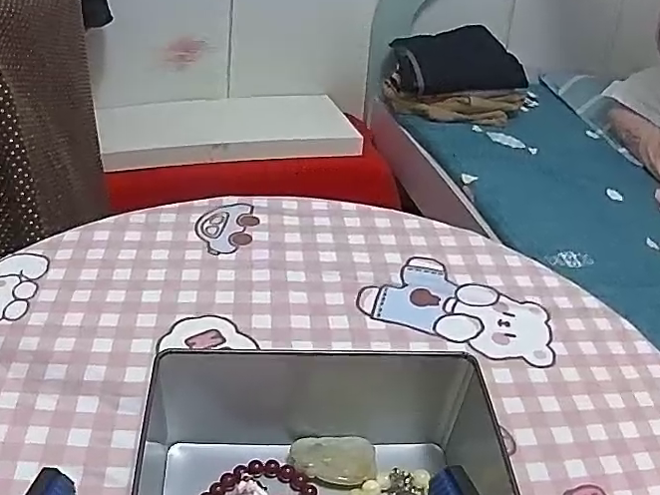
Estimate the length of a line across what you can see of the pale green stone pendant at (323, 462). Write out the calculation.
Actual span: about 4.2 cm
Opposite edges: (291, 464), (376, 461)
Span in pixels = sqrt((376 - 291)^2 + (464 - 461)^2) = 85 px
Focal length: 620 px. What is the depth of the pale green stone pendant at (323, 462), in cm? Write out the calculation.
Depth = focal length * actual span / span in pixels = 620 * 4.2 / 85 = 30.6 cm
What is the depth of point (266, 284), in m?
0.422
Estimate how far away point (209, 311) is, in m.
0.400
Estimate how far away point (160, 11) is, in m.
1.403
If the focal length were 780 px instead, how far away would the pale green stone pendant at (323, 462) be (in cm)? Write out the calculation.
Depth = focal length * actual span / span in pixels = 780 * 4.2 / 85 = 38.5 cm
